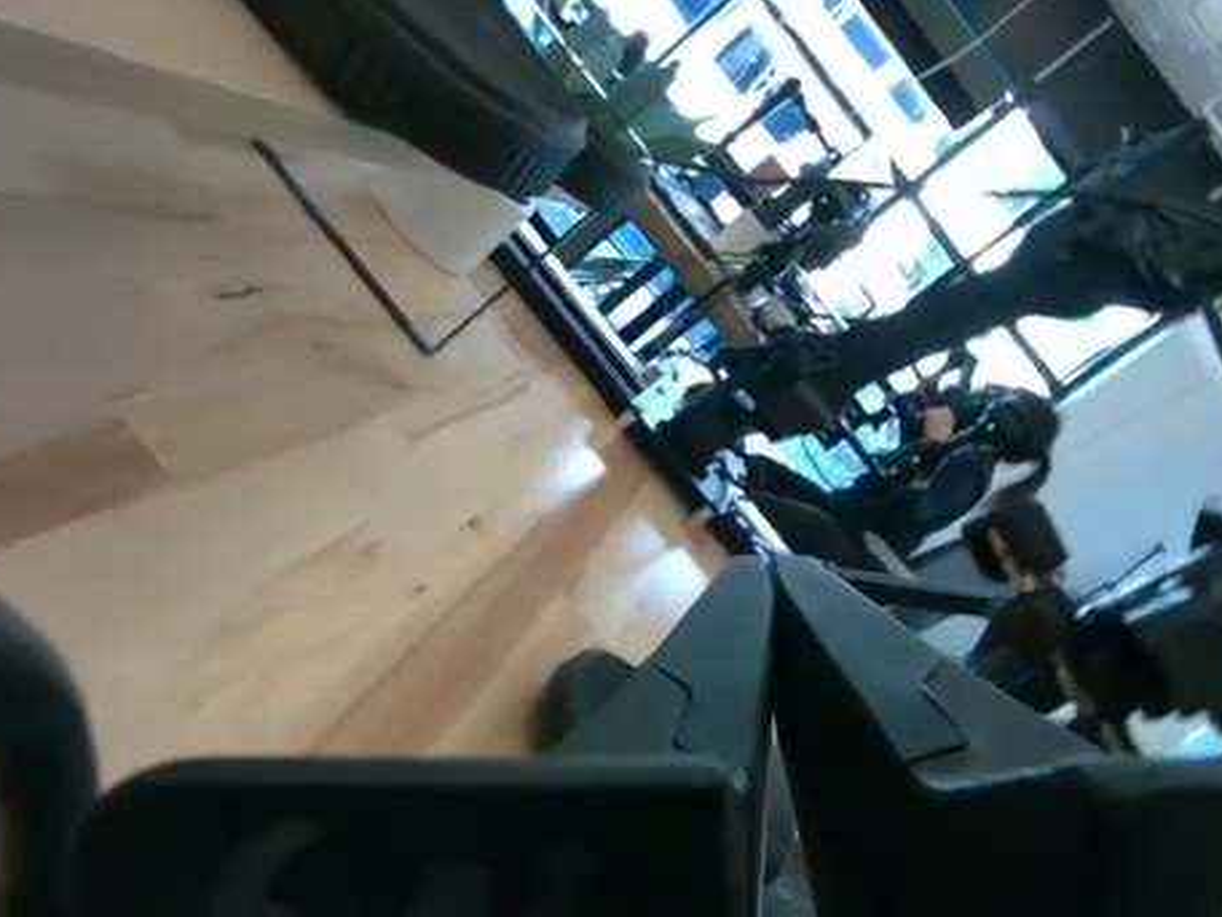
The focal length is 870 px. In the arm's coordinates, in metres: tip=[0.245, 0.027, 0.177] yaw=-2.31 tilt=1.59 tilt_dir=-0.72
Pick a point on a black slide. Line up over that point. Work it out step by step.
Black slide: pixel (389, 20)
Where the gripper would land: below the picture
Gap right in the picture ≈ -0.117 m
Gap up in the picture ≈ 0.126 m
Picture right, in the arm's axes = (cos(yaw), sin(yaw)) = (cos(-2.31), sin(-2.31)) = (-0.674, -0.739)
Picture up, in the arm's axes = (-sin(yaw), cos(yaw)) = (0.739, -0.674)
Move = gap right × picture right + gap up × picture up = -0.117 × (-0.674, -0.739) + 0.126 × (0.739, -0.674) = (0.172, 0.002) m
Target = tip + move = (0.245, 0.027) + (0.172, 0.002) = (0.417, 0.029) m
Length of the move = √(0.172² + 0.002²) = 0.172 m
Lined up to begin with (within 0.02 m)? 0.172 ≥ 0.02, so no
